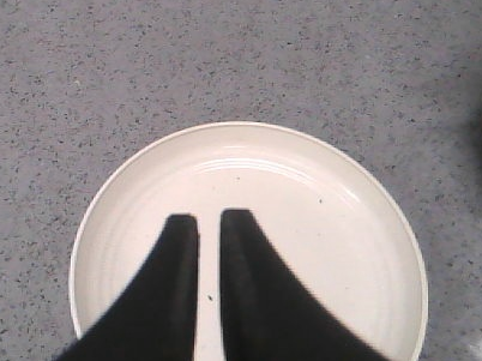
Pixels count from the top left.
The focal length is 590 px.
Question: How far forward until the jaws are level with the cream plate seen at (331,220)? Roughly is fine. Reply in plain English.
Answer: In the gripper's forward direction, the gap from the tips to the cream plate seen at (331,220) measures 8 inches.

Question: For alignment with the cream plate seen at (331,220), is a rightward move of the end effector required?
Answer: Yes

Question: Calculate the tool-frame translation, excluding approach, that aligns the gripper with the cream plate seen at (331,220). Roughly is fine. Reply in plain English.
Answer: Aligning the claw with the cream plate seen at (331,220) in gripper coordinates takes 3 inches right and 5 inches down.

